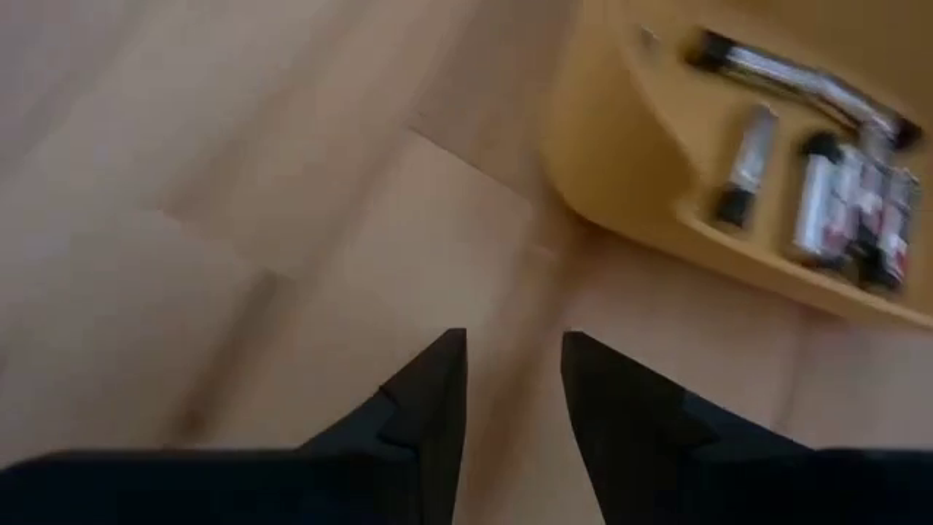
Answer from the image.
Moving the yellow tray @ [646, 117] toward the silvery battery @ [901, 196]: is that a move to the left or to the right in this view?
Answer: right
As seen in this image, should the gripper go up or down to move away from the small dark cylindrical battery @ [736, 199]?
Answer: down
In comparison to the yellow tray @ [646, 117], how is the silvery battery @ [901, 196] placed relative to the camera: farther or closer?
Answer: farther
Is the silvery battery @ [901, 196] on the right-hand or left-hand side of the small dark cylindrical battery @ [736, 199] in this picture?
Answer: right
